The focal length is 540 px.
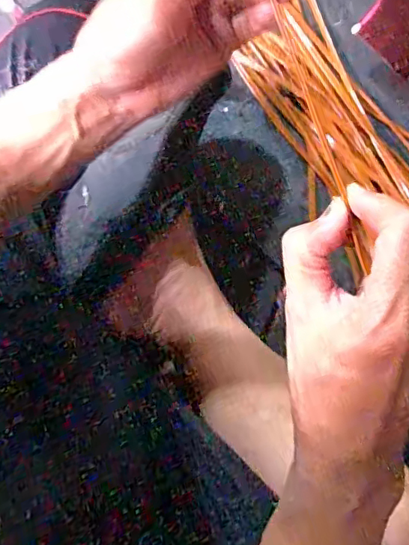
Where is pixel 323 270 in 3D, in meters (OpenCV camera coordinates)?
(0.057, -0.002, 0.252)

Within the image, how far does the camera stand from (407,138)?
567mm

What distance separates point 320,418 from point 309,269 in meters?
0.064

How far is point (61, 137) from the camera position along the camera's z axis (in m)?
0.312

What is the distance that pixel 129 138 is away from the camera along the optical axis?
0.482 m

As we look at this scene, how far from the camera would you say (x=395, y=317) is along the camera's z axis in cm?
21.4

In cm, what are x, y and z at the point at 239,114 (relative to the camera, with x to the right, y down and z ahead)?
(4.0, -18.4, 59.8)

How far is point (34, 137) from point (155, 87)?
7.6cm

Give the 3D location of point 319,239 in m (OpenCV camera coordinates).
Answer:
(0.055, -0.017, 0.252)

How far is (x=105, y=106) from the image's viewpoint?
298 millimetres

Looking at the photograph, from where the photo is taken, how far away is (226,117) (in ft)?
1.972

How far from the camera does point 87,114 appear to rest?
302 mm

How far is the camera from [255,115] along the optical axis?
1.954ft

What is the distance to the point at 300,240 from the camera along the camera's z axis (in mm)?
255
